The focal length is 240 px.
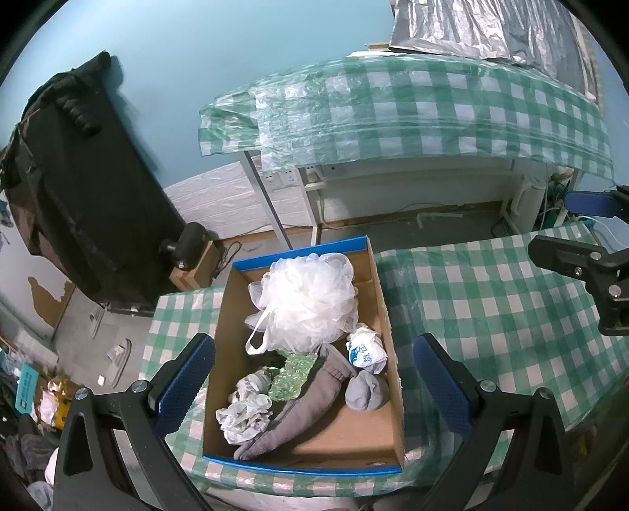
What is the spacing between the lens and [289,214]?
1.033 m

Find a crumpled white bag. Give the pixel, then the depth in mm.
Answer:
[246,412], 236 mm

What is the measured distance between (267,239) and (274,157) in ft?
2.468

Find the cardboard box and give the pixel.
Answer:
[373, 306]

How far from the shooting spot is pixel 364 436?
257 millimetres

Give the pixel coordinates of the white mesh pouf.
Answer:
(310,300)

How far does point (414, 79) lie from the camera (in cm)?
27.0

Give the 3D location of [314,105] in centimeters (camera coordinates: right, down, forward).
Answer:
(0.1, -26.0, 33.4)

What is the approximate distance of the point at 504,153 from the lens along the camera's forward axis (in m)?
0.297

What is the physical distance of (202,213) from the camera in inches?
40.73

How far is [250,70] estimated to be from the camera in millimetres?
554

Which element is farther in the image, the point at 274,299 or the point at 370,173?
the point at 370,173

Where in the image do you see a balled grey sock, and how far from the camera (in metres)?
[365, 391], 0.263 metres

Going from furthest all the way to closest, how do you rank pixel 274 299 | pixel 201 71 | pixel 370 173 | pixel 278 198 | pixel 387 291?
pixel 278 198 > pixel 370 173 > pixel 201 71 > pixel 387 291 > pixel 274 299

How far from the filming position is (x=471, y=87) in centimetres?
24.1

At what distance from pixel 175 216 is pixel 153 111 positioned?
524 millimetres

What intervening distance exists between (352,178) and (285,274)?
67.5cm

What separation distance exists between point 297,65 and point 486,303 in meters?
0.777

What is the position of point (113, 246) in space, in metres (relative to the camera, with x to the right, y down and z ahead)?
(-0.757, -0.066, 0.678)

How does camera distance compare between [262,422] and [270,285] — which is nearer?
[262,422]

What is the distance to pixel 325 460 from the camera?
0.242 metres
